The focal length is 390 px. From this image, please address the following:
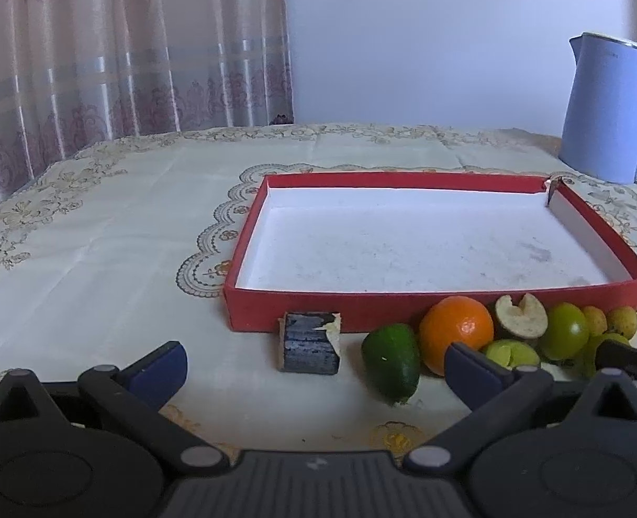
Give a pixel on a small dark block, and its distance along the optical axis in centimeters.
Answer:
[310, 350], 19.7 centimeters

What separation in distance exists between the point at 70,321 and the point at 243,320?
13.8 centimetres

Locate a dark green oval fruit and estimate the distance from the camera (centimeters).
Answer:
(391,361), 19.0 centimeters

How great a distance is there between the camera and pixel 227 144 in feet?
1.926

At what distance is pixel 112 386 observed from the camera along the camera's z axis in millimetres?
83

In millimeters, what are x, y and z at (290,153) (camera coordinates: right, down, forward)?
(-40, -149, 538)

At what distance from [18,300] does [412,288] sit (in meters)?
0.328

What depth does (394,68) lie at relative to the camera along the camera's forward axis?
1128mm

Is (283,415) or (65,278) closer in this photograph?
(283,415)

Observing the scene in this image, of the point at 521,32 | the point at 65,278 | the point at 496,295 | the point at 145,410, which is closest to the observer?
the point at 145,410

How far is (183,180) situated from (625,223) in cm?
54.8

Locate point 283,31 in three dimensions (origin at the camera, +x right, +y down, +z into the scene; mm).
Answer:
(-124, -799, 1208)

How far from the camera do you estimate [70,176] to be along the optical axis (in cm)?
52.8

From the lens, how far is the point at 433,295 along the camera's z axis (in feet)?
0.705

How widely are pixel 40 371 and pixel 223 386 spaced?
0.130m

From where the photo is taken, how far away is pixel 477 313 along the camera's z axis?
0.193 metres

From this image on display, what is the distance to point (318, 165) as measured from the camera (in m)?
0.497

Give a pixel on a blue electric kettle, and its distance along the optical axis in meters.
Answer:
(613,109), 0.428 meters

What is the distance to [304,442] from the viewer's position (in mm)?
173

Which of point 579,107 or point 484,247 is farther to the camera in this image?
point 579,107

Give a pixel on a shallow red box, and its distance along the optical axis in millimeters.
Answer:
[327, 303], 223 millimeters
